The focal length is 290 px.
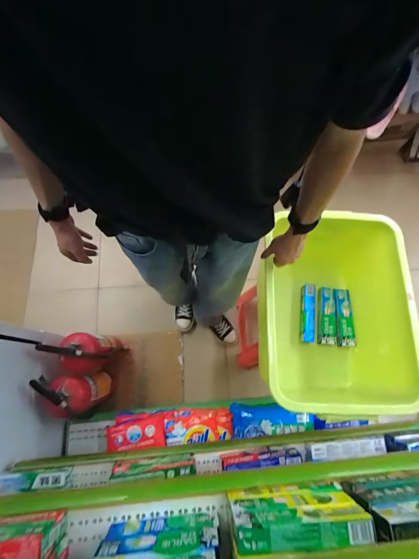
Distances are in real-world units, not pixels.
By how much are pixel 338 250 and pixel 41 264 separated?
1372 millimetres

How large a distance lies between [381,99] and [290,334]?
76.2 cm

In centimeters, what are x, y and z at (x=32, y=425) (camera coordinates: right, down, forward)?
(-53.8, 44.5, 88.6)

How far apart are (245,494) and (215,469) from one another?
303 millimetres

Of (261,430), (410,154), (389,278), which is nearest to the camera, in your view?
(389,278)

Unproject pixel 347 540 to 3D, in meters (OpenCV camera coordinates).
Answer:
(0.191, 0.363, 0.404)

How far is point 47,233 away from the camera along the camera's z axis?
1.515 m

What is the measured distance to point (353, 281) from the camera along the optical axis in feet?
2.869

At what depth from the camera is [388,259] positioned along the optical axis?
77.6 cm

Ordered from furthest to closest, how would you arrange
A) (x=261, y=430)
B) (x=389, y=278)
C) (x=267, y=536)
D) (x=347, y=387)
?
(x=261, y=430), (x=347, y=387), (x=389, y=278), (x=267, y=536)

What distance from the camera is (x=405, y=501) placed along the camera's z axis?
1.474ft

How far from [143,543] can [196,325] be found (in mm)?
941

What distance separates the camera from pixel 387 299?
2.592 ft

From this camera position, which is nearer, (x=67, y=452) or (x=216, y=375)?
(x=67, y=452)

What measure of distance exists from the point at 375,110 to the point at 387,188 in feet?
5.914

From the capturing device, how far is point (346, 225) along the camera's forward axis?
2.819 ft

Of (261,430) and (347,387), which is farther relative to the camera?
(261,430)

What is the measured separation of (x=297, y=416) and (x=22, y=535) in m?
0.834

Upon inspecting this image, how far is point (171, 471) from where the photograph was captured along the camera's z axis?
0.700 metres

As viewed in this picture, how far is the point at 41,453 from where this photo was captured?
926mm

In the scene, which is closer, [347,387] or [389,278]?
[389,278]

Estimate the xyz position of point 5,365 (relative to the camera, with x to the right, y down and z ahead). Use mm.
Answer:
(-557, 235, 795)

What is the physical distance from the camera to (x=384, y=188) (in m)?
1.822
